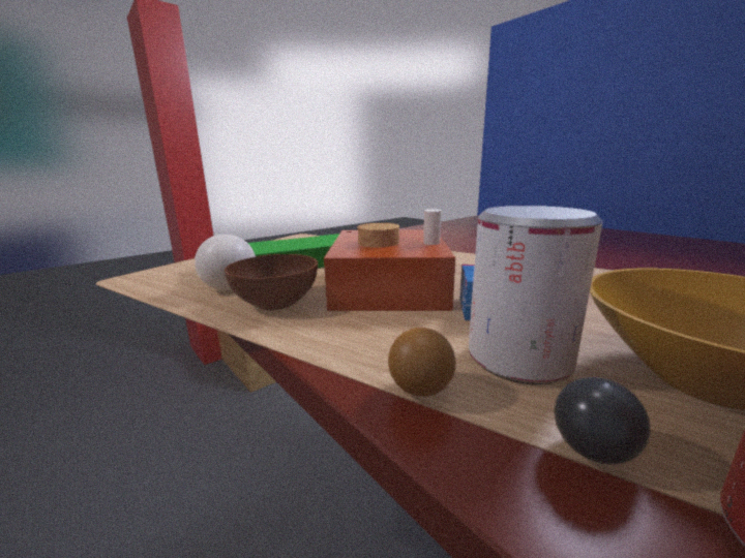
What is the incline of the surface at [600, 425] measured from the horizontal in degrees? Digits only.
64
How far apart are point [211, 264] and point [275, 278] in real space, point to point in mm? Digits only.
105
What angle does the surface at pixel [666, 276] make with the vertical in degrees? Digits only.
28
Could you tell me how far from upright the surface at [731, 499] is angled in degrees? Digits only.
0
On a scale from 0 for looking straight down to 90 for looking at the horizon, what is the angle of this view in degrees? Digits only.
72
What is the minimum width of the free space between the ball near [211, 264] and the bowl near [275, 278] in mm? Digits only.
5
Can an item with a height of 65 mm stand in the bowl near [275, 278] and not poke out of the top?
no
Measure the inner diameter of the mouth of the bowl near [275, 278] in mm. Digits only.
89
